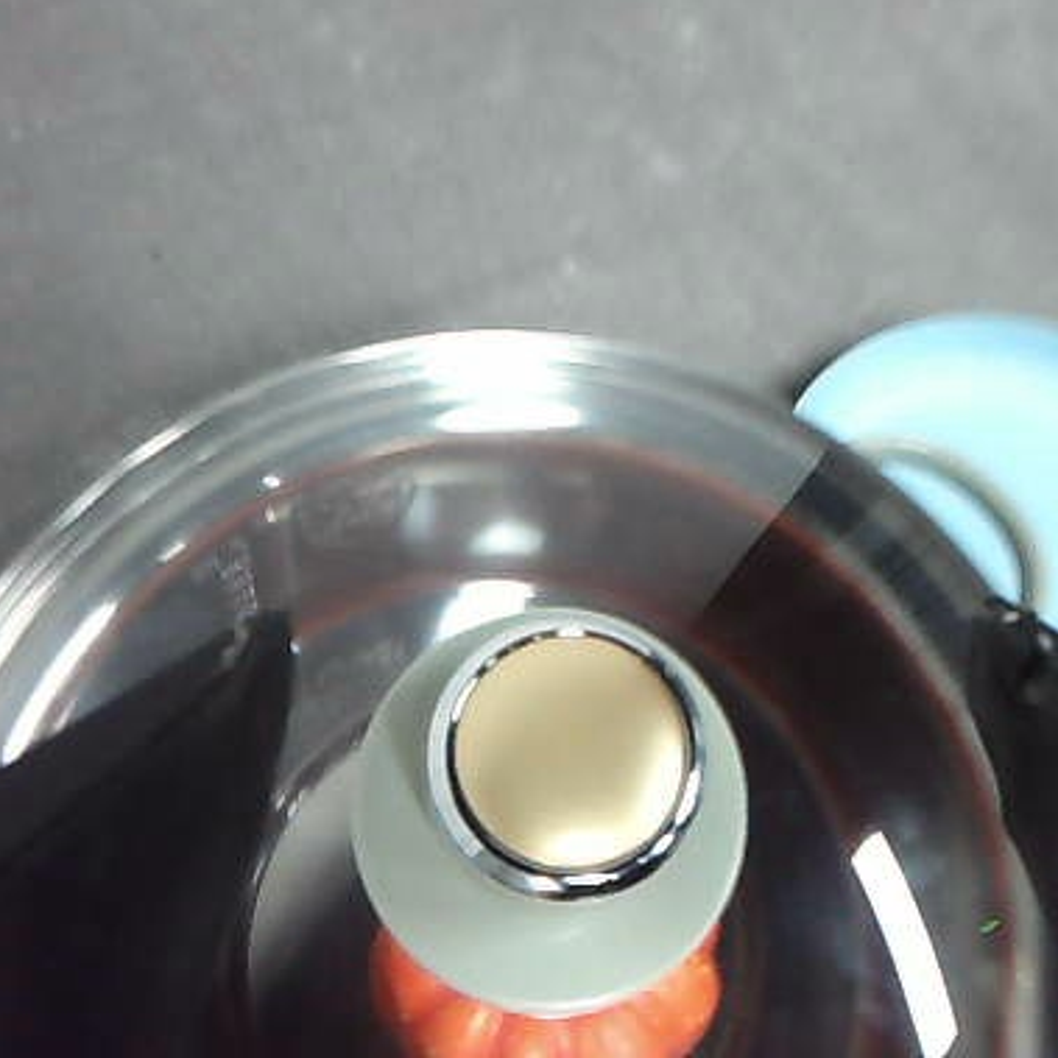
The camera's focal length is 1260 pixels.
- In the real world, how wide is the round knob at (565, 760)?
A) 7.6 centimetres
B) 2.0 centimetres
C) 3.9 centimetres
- C)
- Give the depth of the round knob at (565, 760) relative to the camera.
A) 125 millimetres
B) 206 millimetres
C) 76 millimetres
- B)
